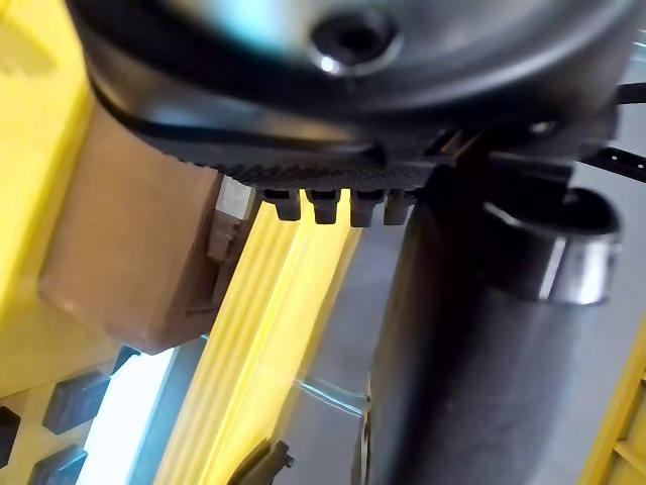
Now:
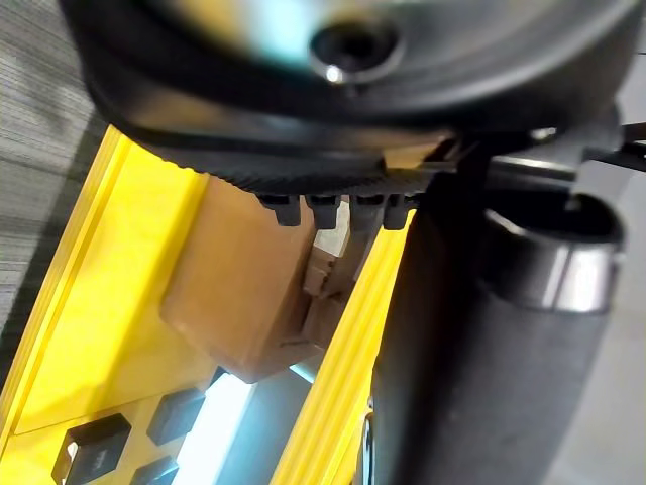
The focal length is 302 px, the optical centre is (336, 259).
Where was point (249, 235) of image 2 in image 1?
[141, 199]
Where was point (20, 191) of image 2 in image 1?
out of view
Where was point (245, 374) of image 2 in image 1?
[148, 346]
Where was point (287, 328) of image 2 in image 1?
[193, 297]
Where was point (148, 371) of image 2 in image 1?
[33, 357]
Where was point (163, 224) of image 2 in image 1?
[28, 188]
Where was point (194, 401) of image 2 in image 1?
[96, 385]
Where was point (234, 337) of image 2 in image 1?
[132, 311]
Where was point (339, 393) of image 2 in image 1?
[231, 343]
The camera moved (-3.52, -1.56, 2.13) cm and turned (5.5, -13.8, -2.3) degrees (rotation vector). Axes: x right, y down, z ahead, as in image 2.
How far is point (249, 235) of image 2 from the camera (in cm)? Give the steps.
Same point in image 1: (141, 199)
Lens distortion: small
Corrected for the turn = (141, 199) rotated by (-5.5, 13.8, 2.3) degrees = (235, 228)
Disparity in x = 235 − 249 = -14 px
Pixels from centre = 235 − 336 = -101 px
Depth = (focal length × move right − pixels from centre × move ahead) / disparity = (302 × (-3.52) − (-101) × 2.13) / (-14) = (-1063.04 − (-215.13)) / (-14) = -847.91 / (-14) = 60.6 cm
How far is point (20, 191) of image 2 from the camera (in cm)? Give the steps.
Same point in image 1: out of view, so can't triangulate
Estimated depth ≈ 59.6 cm
